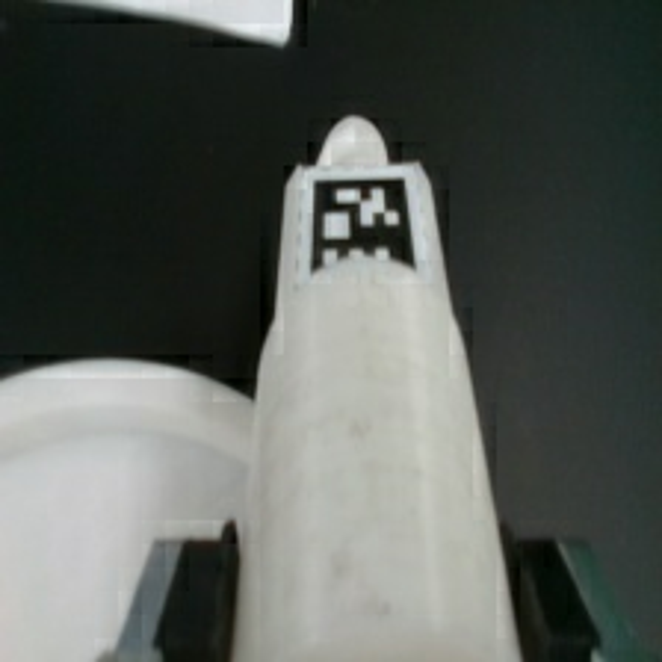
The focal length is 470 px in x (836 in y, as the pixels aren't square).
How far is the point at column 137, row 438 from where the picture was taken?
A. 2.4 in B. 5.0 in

B

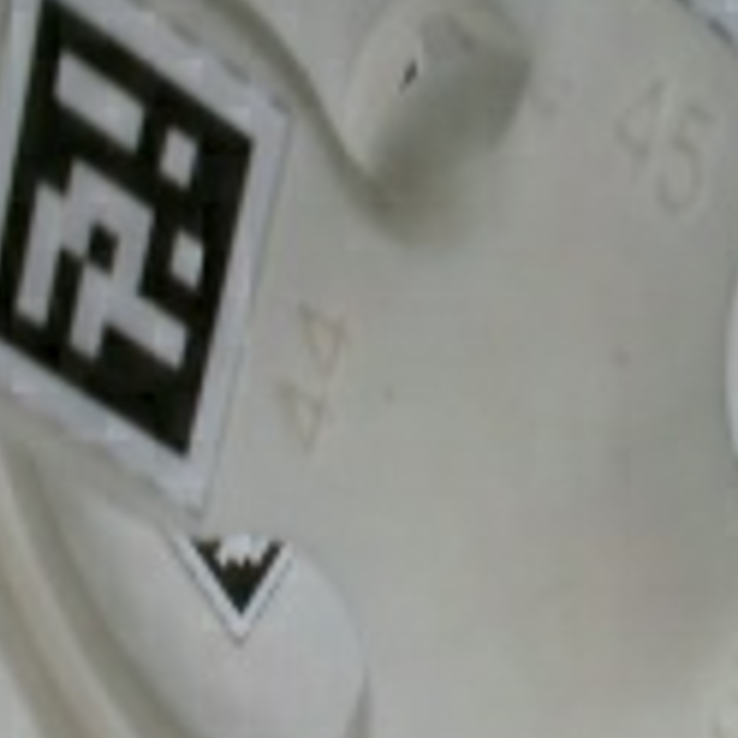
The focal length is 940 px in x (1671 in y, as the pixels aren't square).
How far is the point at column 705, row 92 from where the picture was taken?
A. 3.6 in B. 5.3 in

A

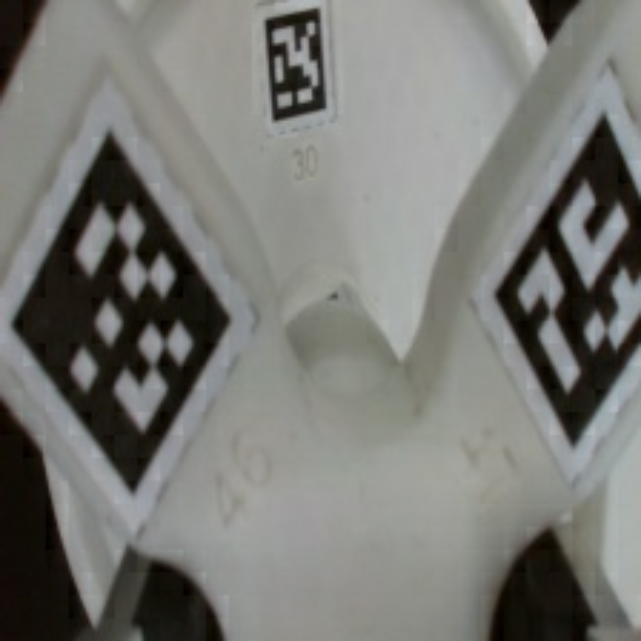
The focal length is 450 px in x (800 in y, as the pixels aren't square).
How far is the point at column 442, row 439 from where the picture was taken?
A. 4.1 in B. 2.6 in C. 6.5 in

B

